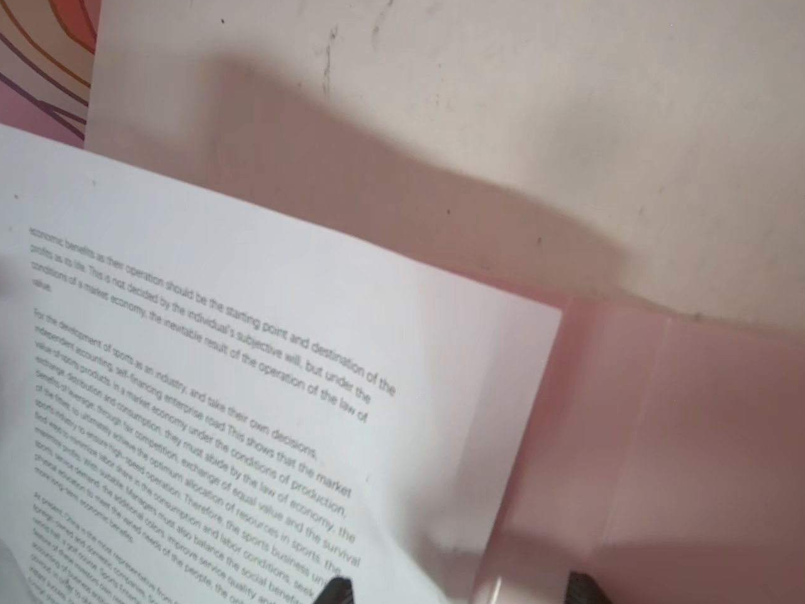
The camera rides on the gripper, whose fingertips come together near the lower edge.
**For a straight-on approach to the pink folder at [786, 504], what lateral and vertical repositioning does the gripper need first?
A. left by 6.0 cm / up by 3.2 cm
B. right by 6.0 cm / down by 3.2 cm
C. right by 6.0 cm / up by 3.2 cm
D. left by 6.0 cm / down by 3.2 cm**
C

